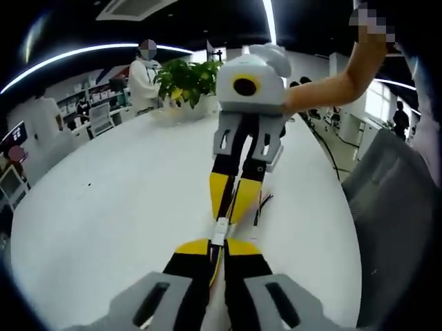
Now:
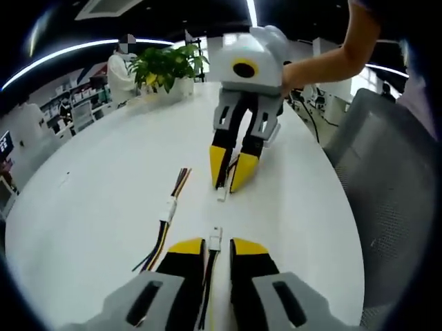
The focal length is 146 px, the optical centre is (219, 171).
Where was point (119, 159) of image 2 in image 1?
[146, 180]
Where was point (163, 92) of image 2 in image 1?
[187, 108]
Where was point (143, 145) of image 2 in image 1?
[172, 168]
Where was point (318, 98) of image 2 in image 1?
[333, 116]
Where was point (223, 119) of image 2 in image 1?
moved
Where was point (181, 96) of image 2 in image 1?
[204, 113]
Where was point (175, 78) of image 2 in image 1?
[200, 94]
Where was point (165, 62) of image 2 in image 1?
[190, 76]
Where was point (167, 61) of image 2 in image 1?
[192, 75]
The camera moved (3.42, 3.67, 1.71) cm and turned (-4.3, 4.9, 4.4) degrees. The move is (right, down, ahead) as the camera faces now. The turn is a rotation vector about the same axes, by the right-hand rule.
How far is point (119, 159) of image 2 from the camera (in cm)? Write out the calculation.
Same point in image 1: (146, 180)
Lens distortion: too large to triangulate
Depth ≈ 26.2 cm
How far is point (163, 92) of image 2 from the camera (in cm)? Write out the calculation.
Same point in image 1: (187, 108)
Lens distortion: too large to triangulate
Depth ≈ 57.3 cm
